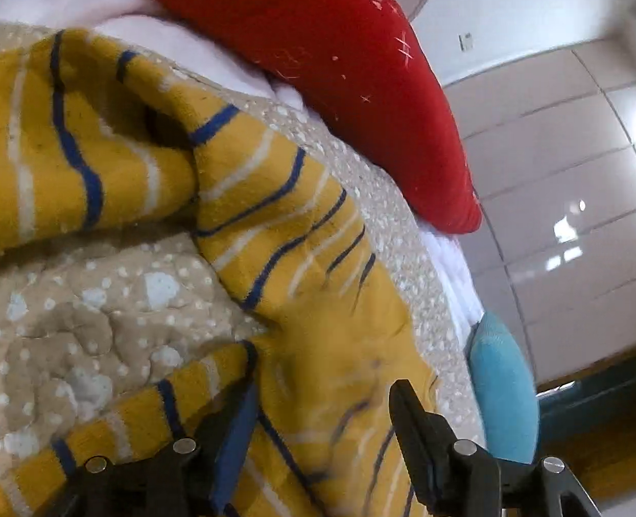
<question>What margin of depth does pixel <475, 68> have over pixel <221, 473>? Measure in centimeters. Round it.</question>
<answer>150 cm</answer>
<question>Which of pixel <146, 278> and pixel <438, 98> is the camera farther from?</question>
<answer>pixel <438, 98></answer>
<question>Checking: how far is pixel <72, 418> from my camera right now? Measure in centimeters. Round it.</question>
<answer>6 cm</answer>
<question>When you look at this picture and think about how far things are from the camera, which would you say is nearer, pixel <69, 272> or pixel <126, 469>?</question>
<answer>pixel <126, 469></answer>
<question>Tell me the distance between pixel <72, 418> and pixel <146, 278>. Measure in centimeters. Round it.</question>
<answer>6 cm</answer>
